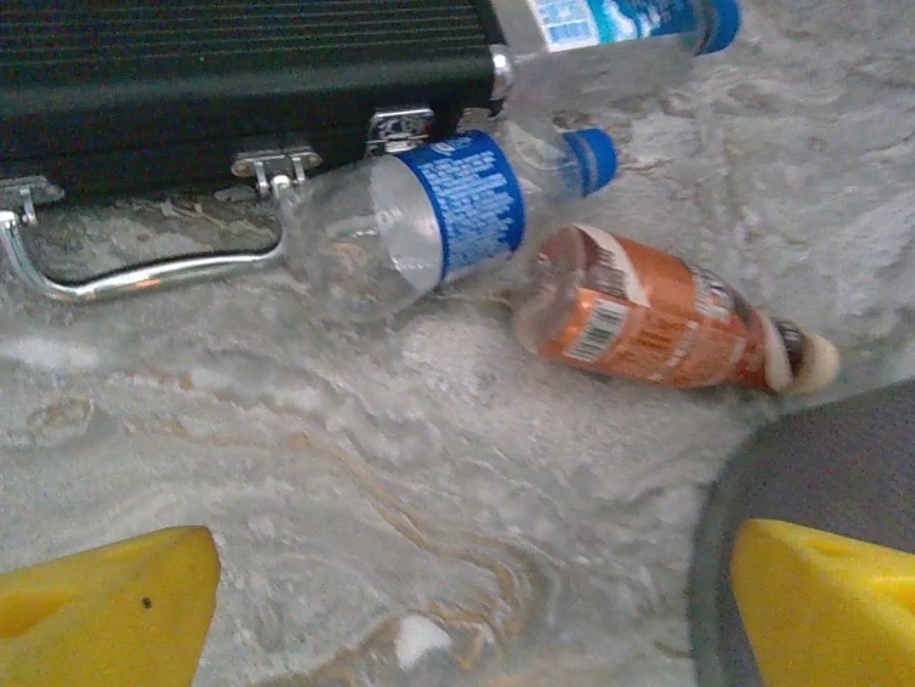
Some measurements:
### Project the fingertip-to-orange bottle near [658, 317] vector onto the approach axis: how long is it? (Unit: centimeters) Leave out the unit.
13.5

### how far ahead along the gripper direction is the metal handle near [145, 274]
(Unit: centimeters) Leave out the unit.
14.0

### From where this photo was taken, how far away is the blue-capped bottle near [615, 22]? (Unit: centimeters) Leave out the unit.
26.5

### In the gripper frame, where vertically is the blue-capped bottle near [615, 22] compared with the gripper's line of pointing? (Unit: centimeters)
up: 9.6

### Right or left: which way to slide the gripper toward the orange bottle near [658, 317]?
right

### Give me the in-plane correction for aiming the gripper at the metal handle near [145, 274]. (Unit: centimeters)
left: 12.9; up: 0.2

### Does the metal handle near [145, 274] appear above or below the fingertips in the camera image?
above

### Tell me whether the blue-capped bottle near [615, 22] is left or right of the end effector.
right

